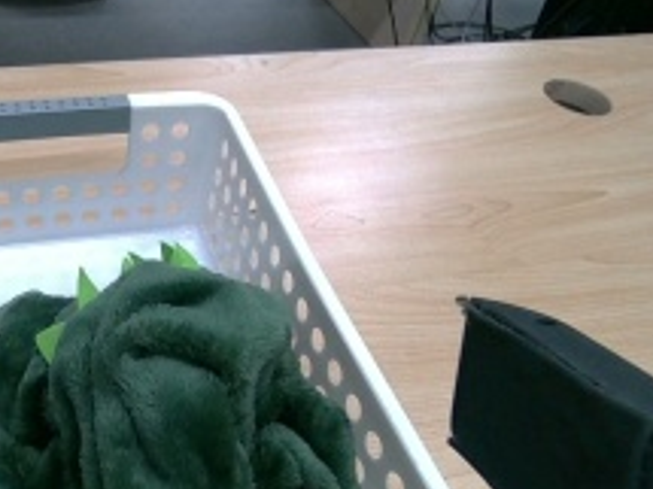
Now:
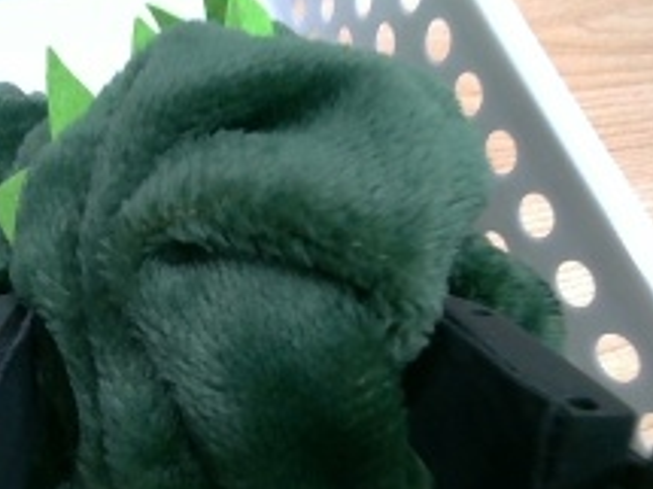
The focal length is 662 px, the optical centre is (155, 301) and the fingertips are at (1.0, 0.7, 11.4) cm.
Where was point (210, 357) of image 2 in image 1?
[149, 393]
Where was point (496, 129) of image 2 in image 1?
[315, 327]
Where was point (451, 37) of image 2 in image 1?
[293, 280]
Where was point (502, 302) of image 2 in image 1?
[316, 417]
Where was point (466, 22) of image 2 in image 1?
[298, 273]
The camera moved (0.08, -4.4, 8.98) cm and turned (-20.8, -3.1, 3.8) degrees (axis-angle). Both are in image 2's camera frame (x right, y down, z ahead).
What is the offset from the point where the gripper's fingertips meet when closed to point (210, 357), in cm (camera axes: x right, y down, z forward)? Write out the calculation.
Match in image 1: (149, 393)
Lens distortion: small
Without the rotation = (149, 393) rotated by (20.8, 3.1, -3.8) degrees = (183, 149)
Shift in y = 149 - 357 = -208 px
Pixels from centre = 149 - 301 = -152 px
Depth = (focal length * move down - pixels from centre * move ahead) / shift = (662 * (-4.4) - (-152) * 8.98) / (-208) = (-2912.8 - (-1364.96)) / (-208) = -1547.84 / (-208) = 7.4 cm
Right of the camera = (x - centre x) * depth / focal length = (210 - 155) * 7.4 / 662 = 0.6 cm
Down from the camera = (y - centre y) * depth / focal length = (357 - 301) * 7.4 / 662 = 0.6 cm
From the fingertips = (right, down, depth) - fingertips = (0.6, 0.6, 7.4) - (1.0, 0.7, 11.4) = (-0.4, -0.1, -4.0) cm
Between the fingers? maybe
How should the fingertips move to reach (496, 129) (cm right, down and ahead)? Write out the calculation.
Match in image 1: (315, 327)
Lens distortion: small
Without the rotation = (315, 327) rotated by (20.8, 3.1, -3.8) degrees = (357, 64)
Shift in x = 357 - 496 = -139 px
Pixels from centre = 357 - 155 = 202 px
Depth = (focal length * move right - pixels from centre * move ahead) / shift = (662 * 0.08 - 202 * 8.98) / (-139) = (52.96 - 1813.96) / (-139) = -1761 / (-139) = 12.7 cm
Right of the camera = (x - centre x) * depth / focal length = (496 - 155) * 12.7 / 662 = 6.5 cm
Down from the camera = (y - centre y) * depth / focal length = (129 - 301) * 12.7 / 662 = -3.3 cm
From the fingertips = (right, down, depth) - fingertips = (6.5, -3.3, 12.7) - (1.0, 0.7, 11.4) = (5.5, -4.0, 1.3) cm
Between the fingers? no
